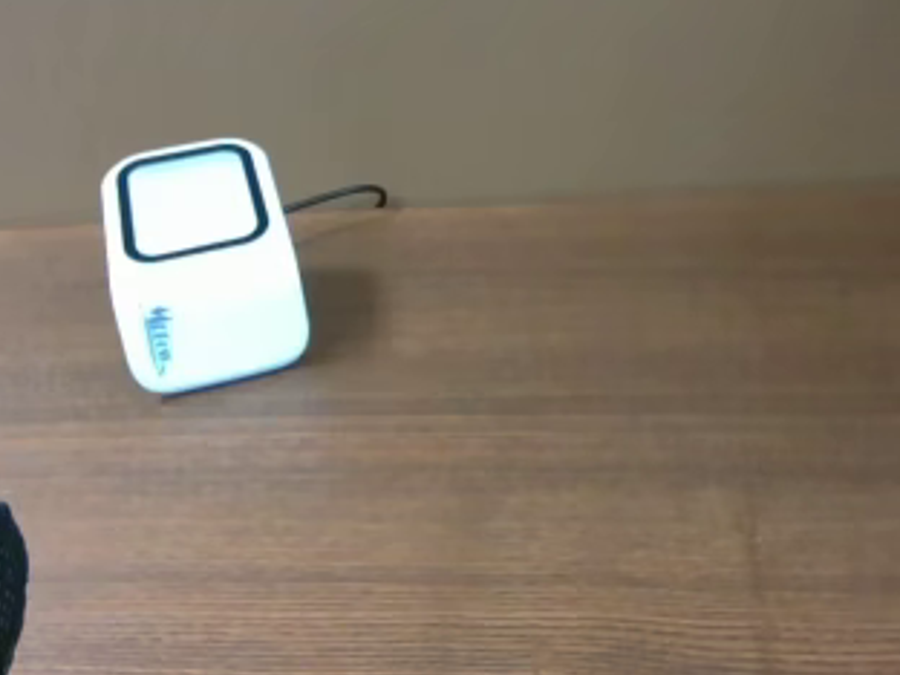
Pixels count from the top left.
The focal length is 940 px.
the white scanner width estimate - 88mm
the white scanner z distance from camera - 448mm
